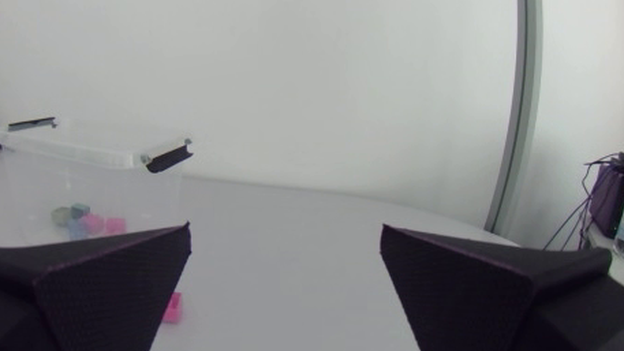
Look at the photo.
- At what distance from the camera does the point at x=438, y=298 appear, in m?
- ~0.069 m
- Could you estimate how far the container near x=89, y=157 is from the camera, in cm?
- ~25.3 cm
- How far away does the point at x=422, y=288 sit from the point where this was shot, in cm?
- ~7.7 cm
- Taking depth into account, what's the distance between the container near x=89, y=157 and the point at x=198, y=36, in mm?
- ~553 mm
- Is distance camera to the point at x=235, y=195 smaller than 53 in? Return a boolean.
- true
